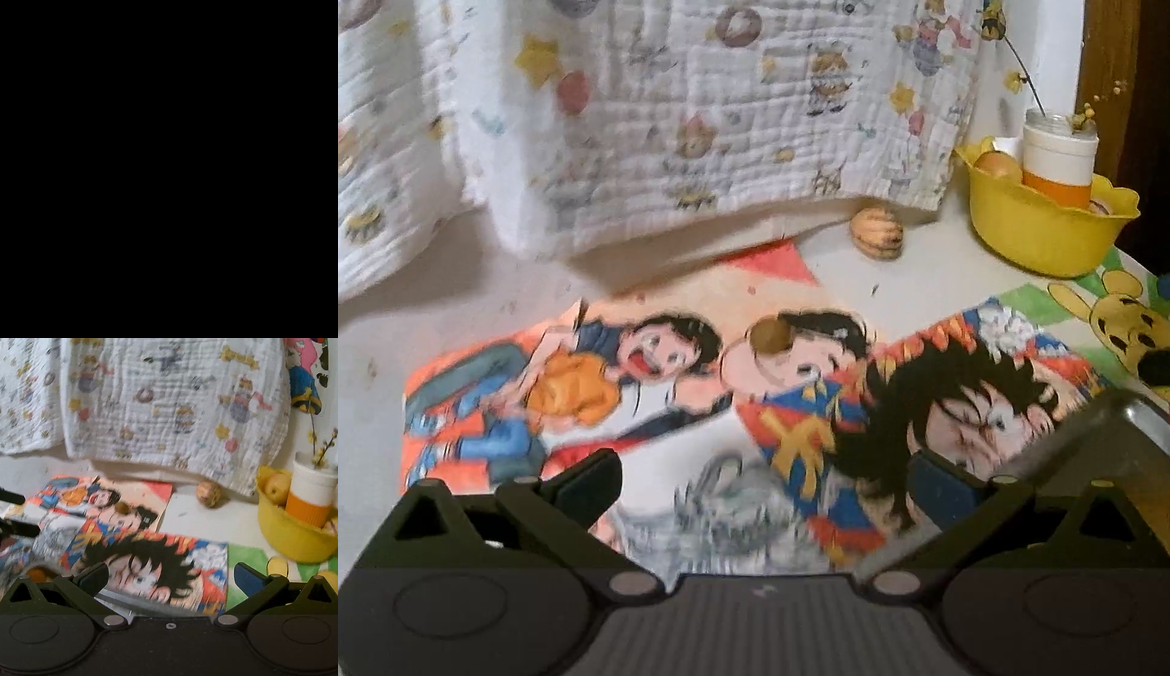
i need the depth for the small brown fruit at [771, 334]
In mm, please. Just the number. 319
i need the depth for the surface at [461, 57]
In mm, please. Just the number. 169
i need the depth for the surface at [889, 543]
In mm, please. Just the number. 210
i need the depth for the surface at [614, 527]
In mm, please. Just the number. 220
i need the depth for the surface at [721, 83]
In mm, please. Just the number. 281
i need the depth for the surface at [594, 181]
In mm, please. Just the number. 250
Could you estimate how far the surface at [631, 90] is from the camera (mm)? Just the number. 247
